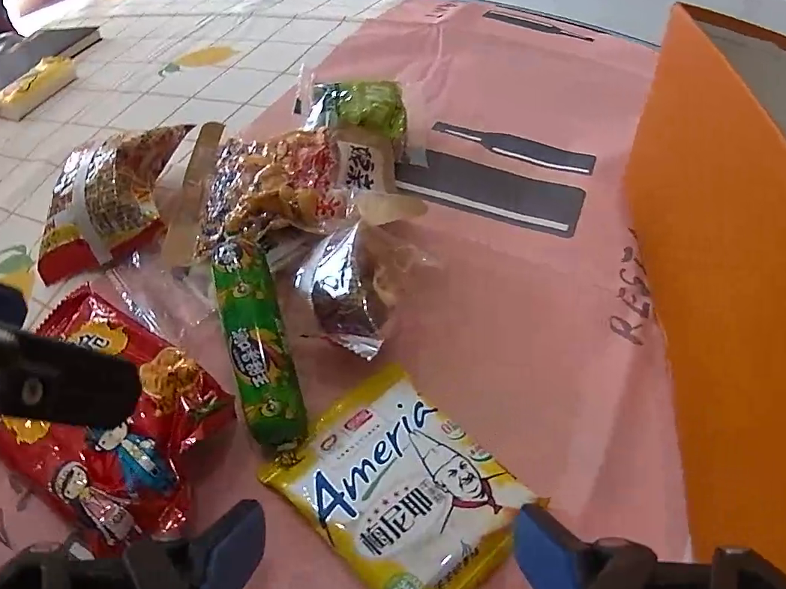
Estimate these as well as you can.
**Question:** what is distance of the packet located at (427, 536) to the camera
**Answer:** Roughly 17.5 cm.

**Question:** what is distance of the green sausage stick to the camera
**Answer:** Roughly 19.4 cm.

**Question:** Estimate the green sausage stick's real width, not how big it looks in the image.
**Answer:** Roughly 2.2 cm.

